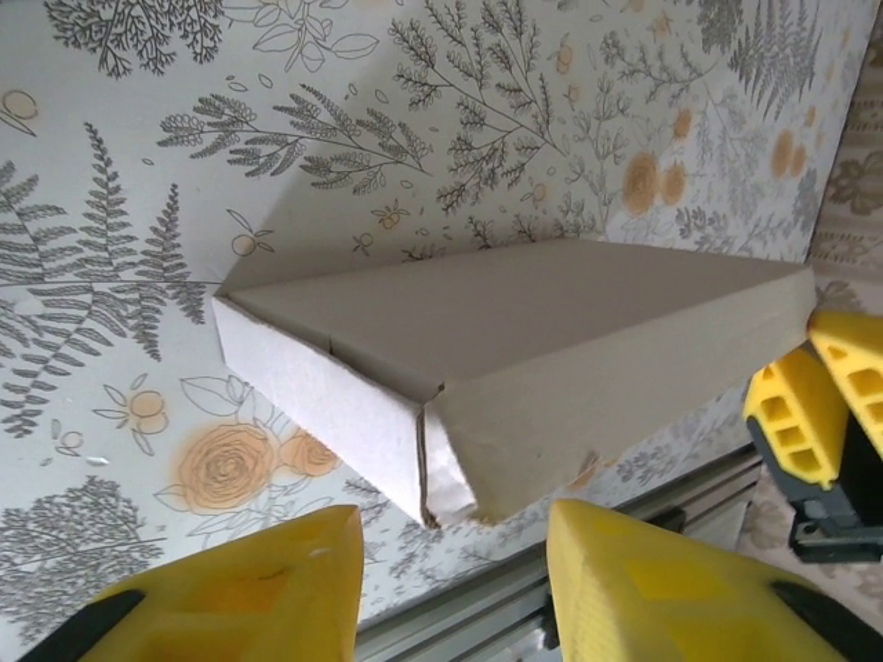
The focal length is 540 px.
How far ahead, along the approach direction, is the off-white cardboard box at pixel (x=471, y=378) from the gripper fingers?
2.0cm

